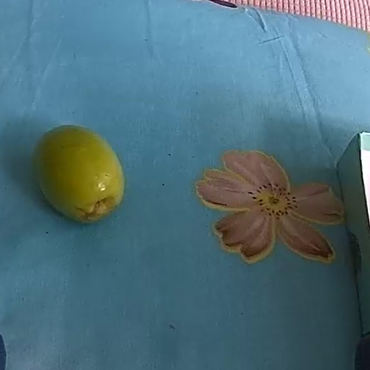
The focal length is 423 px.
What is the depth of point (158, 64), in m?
0.268
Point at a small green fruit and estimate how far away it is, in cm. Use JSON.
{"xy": [79, 170], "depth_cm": 18.0}
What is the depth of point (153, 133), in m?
0.235
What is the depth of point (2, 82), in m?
0.236
